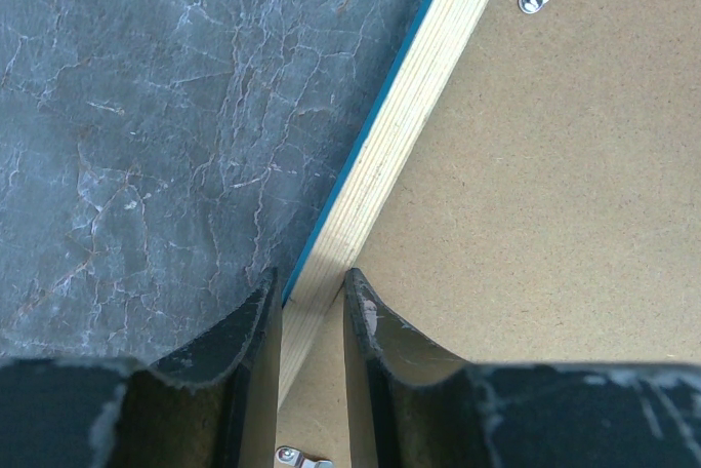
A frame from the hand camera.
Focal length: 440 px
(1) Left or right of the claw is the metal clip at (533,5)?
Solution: right
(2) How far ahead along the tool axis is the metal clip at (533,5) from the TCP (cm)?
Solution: 5.3
